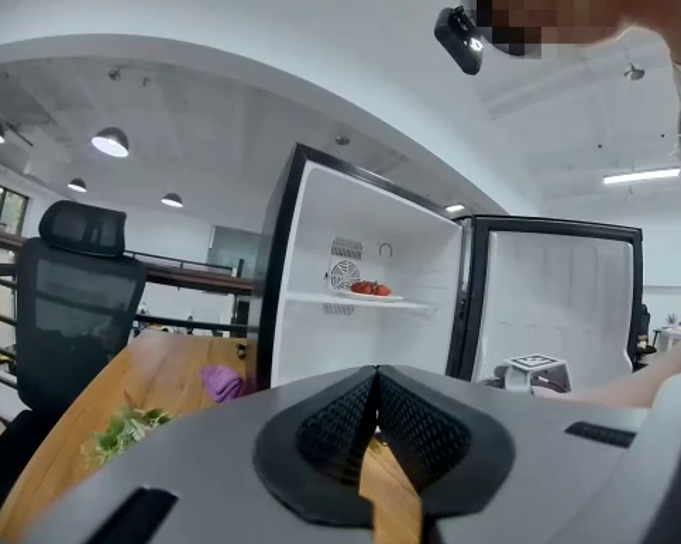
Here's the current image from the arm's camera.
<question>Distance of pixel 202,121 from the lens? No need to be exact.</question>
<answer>239 centimetres</answer>
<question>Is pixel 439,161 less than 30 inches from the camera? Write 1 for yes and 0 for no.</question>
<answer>0</answer>
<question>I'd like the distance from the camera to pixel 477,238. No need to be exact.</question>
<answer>40 centimetres</answer>
